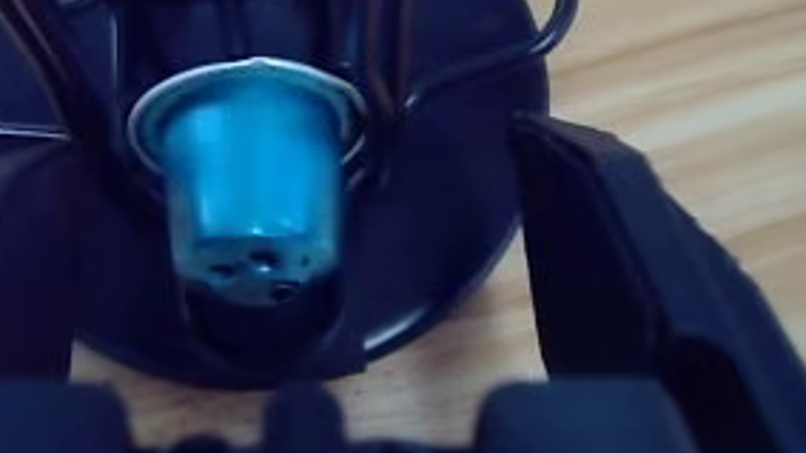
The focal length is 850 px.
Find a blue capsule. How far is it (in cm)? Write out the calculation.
Location: (254, 189)
Edge pixels: (243, 61), (243, 306)
Size in pixels = 306 − 61 = 245 px
Actual size ≈ 3.6 cm
Depth = focal length × actual size / size in pixels = 850 × 3.6 / 245 = 12.5 cm
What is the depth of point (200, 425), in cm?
14.7
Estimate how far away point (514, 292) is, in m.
0.153
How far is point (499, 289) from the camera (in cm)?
15.3
